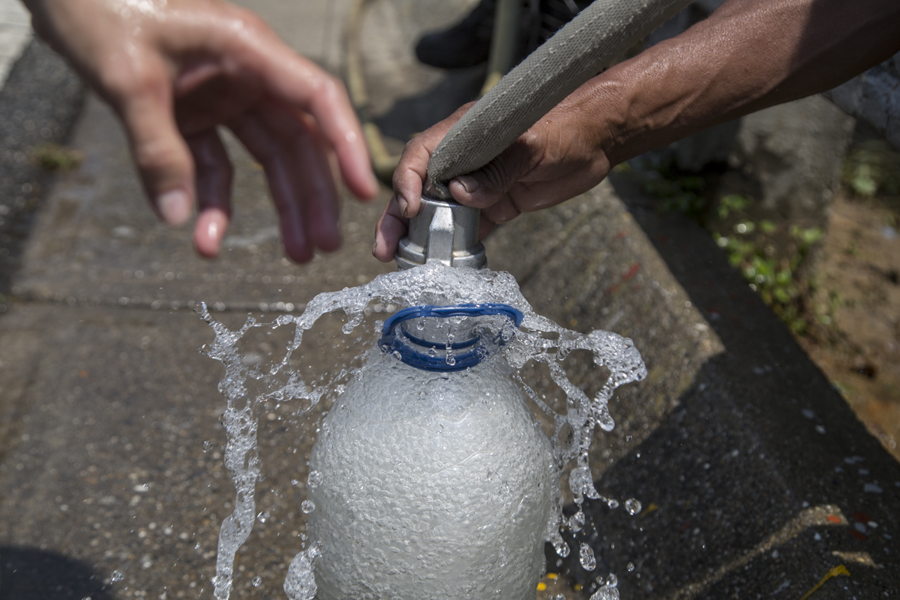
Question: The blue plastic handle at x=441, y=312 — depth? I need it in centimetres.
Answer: 44.3

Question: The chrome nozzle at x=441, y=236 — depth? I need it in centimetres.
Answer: 45.7

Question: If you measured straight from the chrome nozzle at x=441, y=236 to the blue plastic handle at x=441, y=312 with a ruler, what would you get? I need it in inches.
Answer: 1.5

